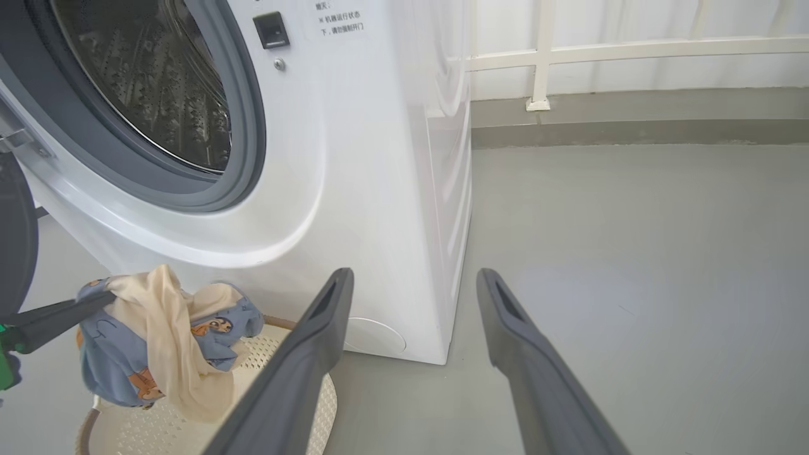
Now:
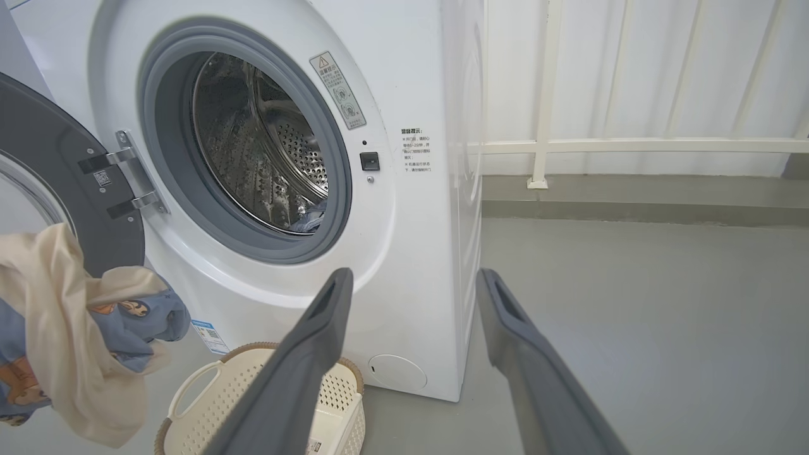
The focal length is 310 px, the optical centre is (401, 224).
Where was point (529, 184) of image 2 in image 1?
[529, 106]
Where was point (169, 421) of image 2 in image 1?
[95, 413]
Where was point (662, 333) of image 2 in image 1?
[685, 269]
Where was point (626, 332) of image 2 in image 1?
[643, 270]
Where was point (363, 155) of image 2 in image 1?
[259, 22]
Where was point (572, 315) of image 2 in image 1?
[580, 254]
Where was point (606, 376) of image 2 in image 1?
[621, 323]
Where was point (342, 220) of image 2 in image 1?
[258, 140]
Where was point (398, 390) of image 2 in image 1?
[374, 353]
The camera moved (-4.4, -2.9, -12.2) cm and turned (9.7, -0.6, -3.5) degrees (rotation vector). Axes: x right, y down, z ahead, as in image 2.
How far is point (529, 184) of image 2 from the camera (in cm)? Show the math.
Same point in image 1: (529, 106)
Lens distortion: small
With the camera's turn undone = (529, 106) rotated by (-9.7, 0.6, 3.5) degrees = (532, 170)
Disparity in y = 170 - 184 = -14 px
Pixels from centre = 170 - 224 = -54 px
Depth = (focal length * move down - pixels from centre * move ahead) / disparity = (310 * (-2.9) - (-54) * (-12.2)) / (-14) = (-899 - 658.8) / (-14) = -1557.8 / (-14) = 111.3 cm
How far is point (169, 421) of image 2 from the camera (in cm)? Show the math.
Same point in image 1: (95, 413)
Lens distortion: too large to triangulate
Estimated depth ~ 43.1 cm
